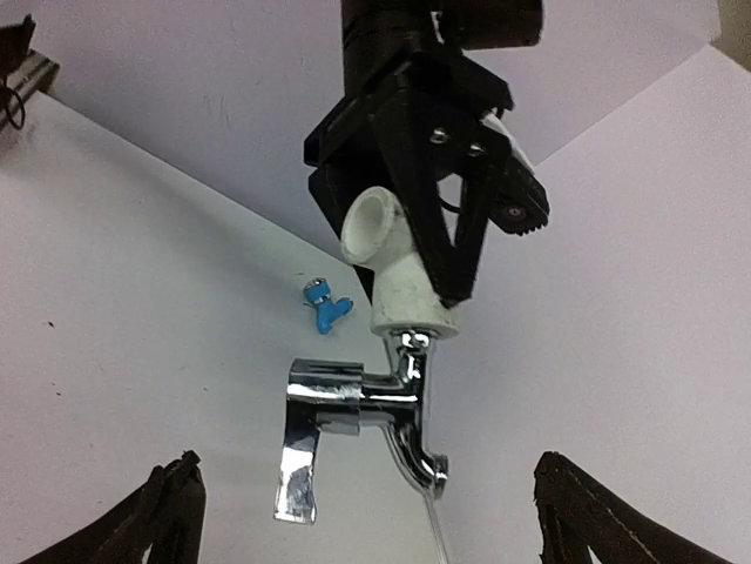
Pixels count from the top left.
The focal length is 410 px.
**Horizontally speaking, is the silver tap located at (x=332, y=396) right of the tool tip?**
no

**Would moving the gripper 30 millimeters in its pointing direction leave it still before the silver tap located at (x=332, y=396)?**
yes

